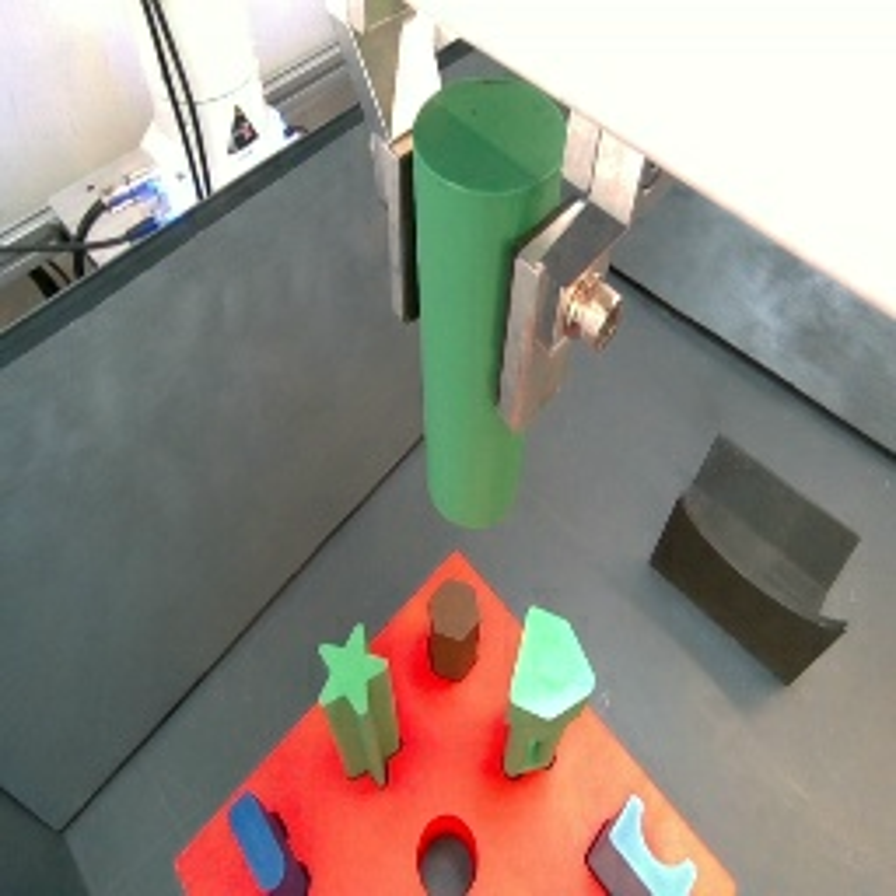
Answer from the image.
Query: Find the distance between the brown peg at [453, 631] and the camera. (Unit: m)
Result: 0.329
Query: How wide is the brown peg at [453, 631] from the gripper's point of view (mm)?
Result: 27
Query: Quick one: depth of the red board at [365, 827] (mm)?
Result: 325
